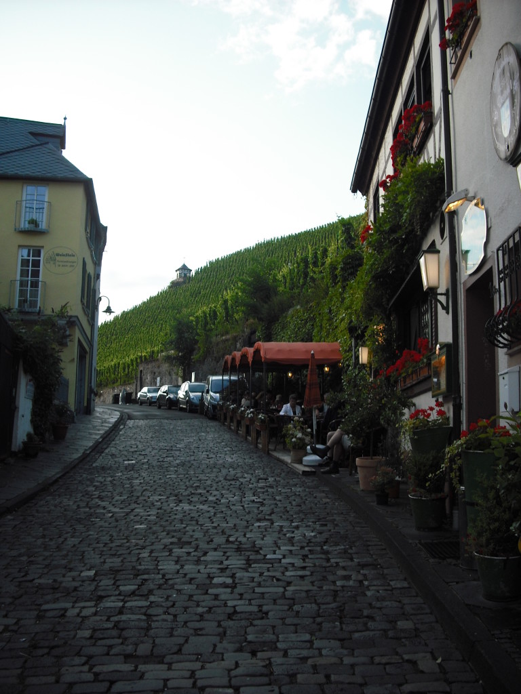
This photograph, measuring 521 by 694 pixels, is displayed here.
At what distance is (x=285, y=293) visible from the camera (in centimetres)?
3722

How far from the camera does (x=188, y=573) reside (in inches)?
228

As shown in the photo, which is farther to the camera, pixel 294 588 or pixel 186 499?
pixel 186 499

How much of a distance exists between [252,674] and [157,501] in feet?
19.2

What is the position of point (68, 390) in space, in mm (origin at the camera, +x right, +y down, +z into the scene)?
(-6696, 1500, 24312)

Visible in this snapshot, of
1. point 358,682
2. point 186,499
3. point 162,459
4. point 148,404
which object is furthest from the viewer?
point 148,404

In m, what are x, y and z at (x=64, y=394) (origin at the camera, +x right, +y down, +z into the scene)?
(-6.49, 1.56, 23.06)

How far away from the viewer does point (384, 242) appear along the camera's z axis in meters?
11.7

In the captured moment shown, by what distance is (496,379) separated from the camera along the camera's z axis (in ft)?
25.5

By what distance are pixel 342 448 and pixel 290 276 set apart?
27295 millimetres

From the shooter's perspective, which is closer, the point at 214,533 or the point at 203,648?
the point at 203,648

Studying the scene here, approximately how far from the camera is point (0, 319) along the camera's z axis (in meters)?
12.5

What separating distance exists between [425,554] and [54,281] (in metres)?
22.1

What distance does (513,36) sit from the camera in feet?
20.2

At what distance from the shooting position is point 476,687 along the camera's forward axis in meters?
3.55

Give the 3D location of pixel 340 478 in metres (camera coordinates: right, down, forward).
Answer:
(1.31, 2.15, 11.42)

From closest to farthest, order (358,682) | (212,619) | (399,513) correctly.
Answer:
(358,682)
(212,619)
(399,513)

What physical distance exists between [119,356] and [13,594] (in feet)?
245

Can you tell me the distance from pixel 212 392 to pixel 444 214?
2198cm

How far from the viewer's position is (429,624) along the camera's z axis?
4.55 meters

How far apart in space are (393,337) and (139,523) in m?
6.77

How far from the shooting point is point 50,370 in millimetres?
15234

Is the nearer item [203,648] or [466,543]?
[203,648]
